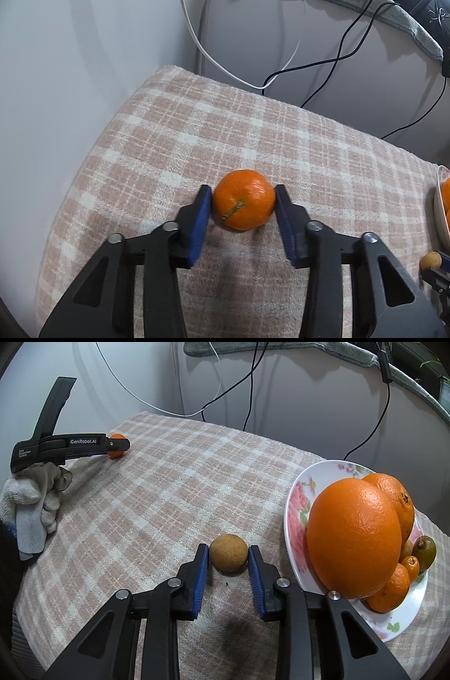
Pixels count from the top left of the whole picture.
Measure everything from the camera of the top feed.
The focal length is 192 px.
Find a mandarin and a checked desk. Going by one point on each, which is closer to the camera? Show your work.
Mandarin: pixel (244, 203), depth ≈ 9.9 cm
Checked desk: pixel (184, 151), depth ≈ 14.0 cm
Compare the depths: 9.9 < 14.0
Answer: mandarin
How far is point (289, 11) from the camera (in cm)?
25.7
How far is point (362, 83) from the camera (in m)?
0.325
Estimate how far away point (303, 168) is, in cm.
15.7
